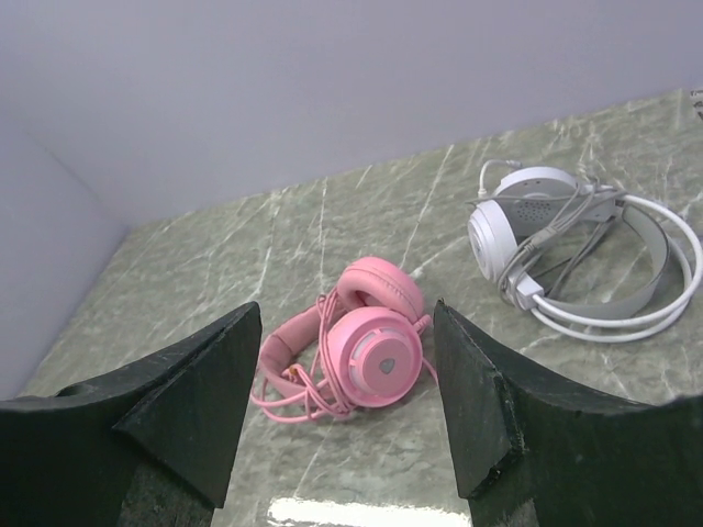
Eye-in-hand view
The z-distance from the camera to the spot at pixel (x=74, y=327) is 84.7 cm.
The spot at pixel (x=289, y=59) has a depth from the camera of 66.7 cm.
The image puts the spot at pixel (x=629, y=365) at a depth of 39.7 cm.
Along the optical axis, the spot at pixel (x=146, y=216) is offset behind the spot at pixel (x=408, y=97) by 33.0 cm.
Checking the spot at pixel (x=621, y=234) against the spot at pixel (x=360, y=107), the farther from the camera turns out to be the spot at pixel (x=360, y=107).
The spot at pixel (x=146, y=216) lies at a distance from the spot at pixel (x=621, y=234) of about 96.0 cm.
